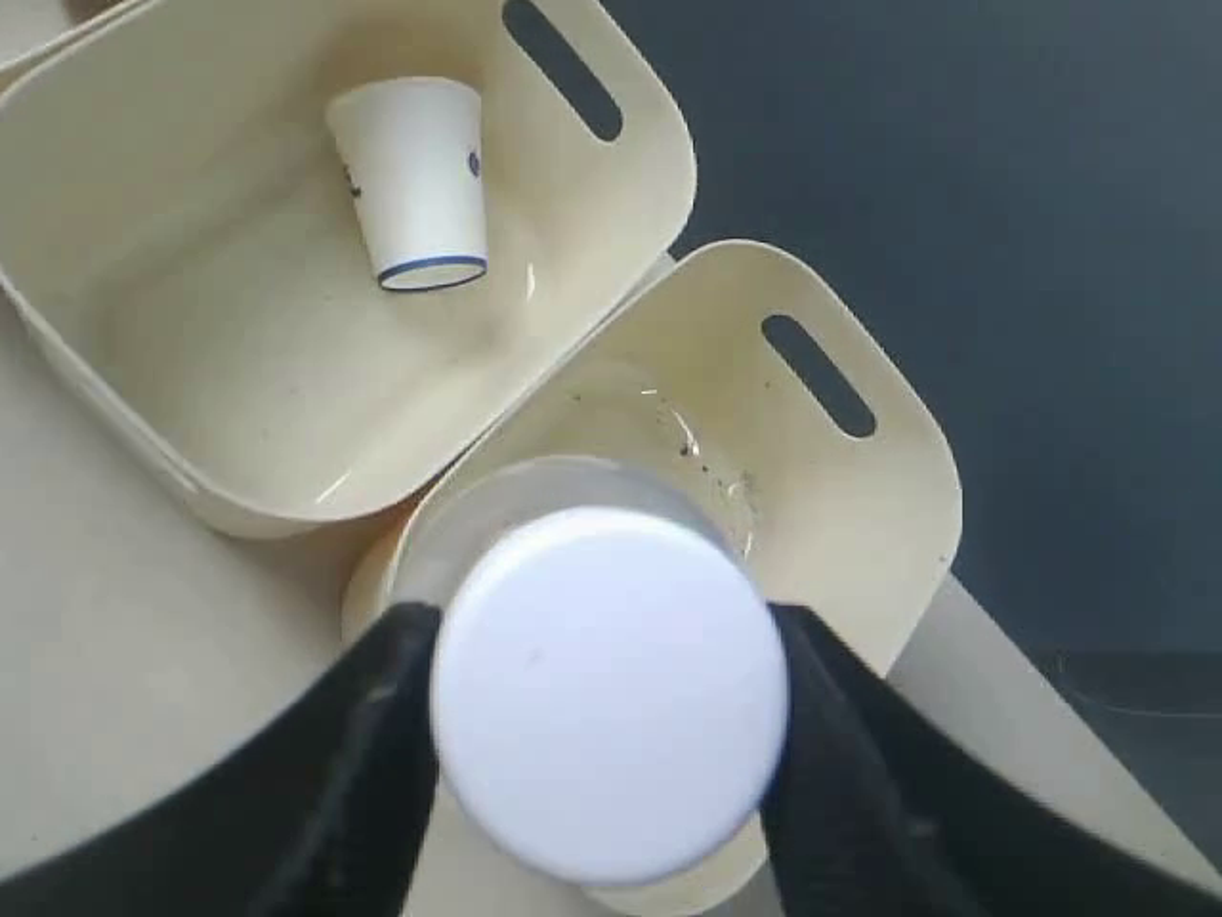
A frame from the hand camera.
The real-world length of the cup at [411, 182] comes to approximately ninety-seven millimetres.
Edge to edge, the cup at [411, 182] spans sixty-two millimetres.
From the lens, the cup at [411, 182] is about four hundred thirty-three millimetres away.
